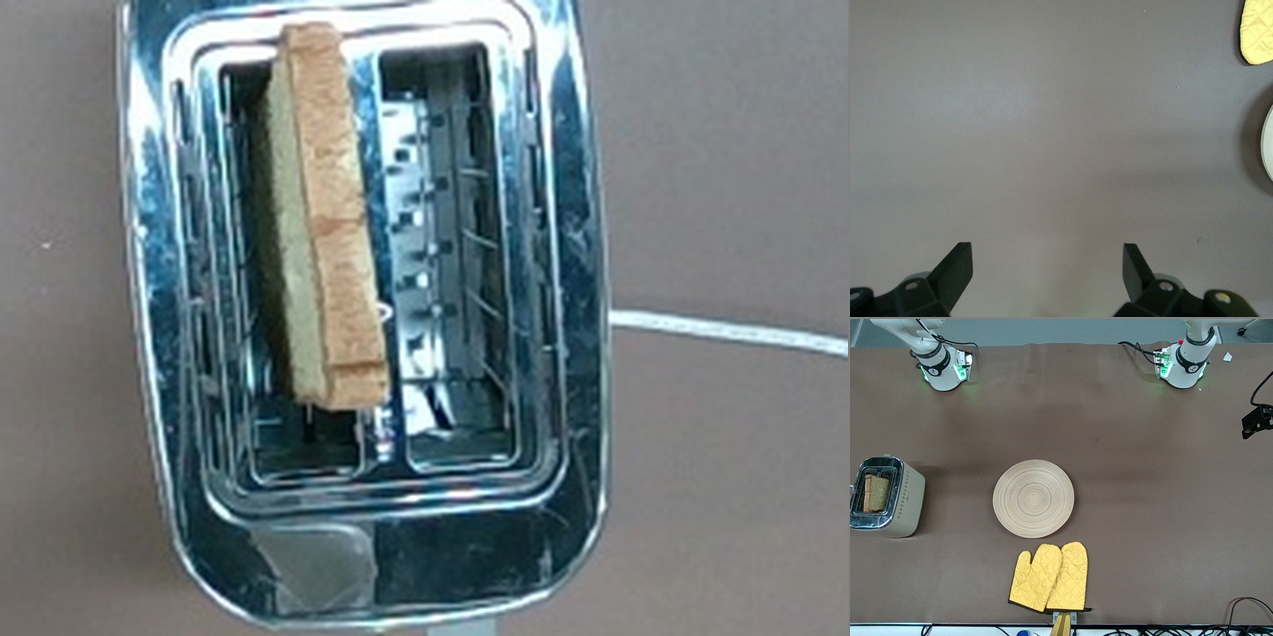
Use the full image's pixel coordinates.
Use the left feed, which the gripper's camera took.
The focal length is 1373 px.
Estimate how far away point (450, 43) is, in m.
0.44
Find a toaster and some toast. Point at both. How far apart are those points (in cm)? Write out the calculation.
Toaster: pixel (373, 556), depth ≈ 45.8 cm
Toast: pixel (330, 213), depth ≈ 36.2 cm
Difference across the image ≈ 11.2 cm
Depth difference = 45.8 - 36.2 = 9.6 cm
Distance = sqrt(difference across the image^2 + depth difference^2) = sqrt(11.2^2 + 9.6^2) = 14.8 cm
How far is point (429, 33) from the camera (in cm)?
43.9
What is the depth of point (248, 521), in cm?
45.7
